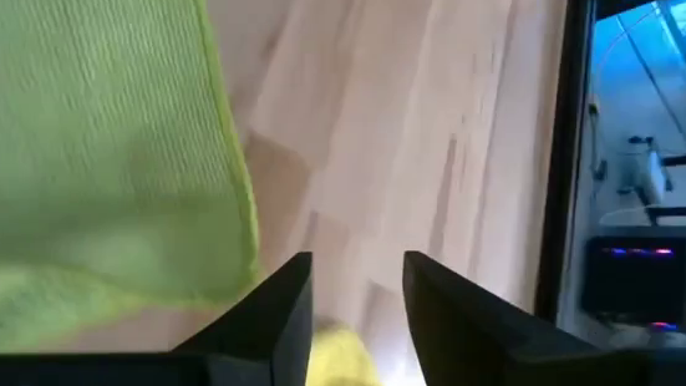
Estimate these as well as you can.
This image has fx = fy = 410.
The lime green towel at x=67, y=148 - right of the hand or not?
1. No 2. Yes
1.
